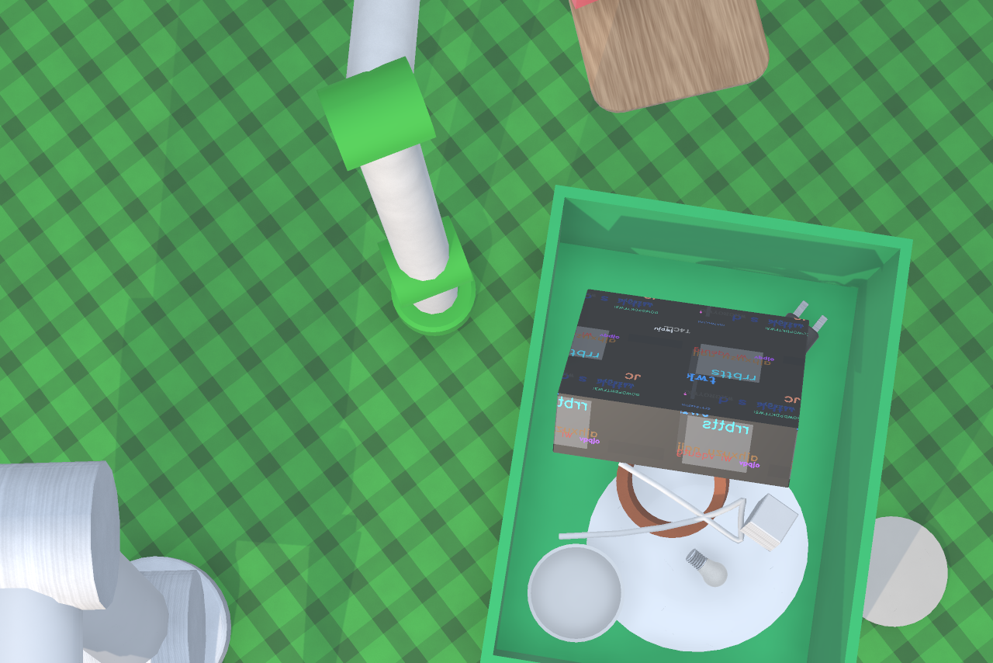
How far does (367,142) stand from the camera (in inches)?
53.95

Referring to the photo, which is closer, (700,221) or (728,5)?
(700,221)

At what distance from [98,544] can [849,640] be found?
0.635m

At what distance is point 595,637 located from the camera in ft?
5.900

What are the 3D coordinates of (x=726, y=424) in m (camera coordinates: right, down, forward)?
(0.184, 0.074, 1.637)

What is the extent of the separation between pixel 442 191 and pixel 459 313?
127 millimetres

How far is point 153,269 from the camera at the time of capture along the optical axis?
192.8 centimetres

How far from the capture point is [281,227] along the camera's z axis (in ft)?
6.337

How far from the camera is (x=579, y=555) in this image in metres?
1.823

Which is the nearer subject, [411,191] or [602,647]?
[411,191]

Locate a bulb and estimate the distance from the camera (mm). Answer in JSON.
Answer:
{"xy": [707, 568], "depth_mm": 1814}

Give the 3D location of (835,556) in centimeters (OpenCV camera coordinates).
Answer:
(29.7, 19.6, 179.2)

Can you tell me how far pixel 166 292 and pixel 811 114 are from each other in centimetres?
63.0

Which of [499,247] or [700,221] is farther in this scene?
[499,247]

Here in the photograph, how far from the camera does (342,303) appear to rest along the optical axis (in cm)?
192.1

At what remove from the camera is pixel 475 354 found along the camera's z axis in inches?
75.33

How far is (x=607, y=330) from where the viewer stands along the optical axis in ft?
5.695

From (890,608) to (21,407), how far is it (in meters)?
0.824
